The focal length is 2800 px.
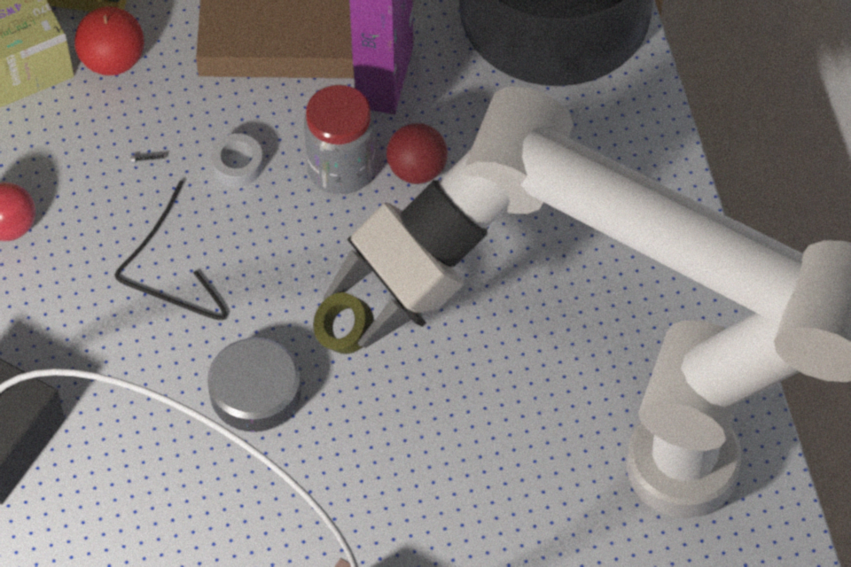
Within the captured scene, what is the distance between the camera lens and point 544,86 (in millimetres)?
2778

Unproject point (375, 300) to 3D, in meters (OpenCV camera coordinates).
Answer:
(-0.047, 0.016, 2.656)

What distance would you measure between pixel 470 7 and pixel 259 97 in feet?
0.745

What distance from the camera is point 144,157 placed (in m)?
2.733

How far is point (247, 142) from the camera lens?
272.5cm

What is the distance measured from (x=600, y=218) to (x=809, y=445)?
962mm

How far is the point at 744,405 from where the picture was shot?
8.520 ft

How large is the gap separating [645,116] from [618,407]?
1.070 feet

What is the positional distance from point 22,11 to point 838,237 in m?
0.887

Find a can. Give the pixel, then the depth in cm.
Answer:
(254, 384), 257.2 cm

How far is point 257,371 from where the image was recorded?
2579mm

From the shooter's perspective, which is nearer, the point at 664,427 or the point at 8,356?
the point at 664,427

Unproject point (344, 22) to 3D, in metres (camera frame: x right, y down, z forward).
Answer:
(-0.080, -0.259, 2.777)

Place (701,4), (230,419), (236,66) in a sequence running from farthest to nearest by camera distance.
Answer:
(701,4)
(236,66)
(230,419)

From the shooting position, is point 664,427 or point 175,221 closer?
point 664,427

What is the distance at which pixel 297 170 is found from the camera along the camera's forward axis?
273.0 cm

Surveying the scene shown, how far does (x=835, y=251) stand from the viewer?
7.317ft

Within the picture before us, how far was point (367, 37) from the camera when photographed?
2.657 meters
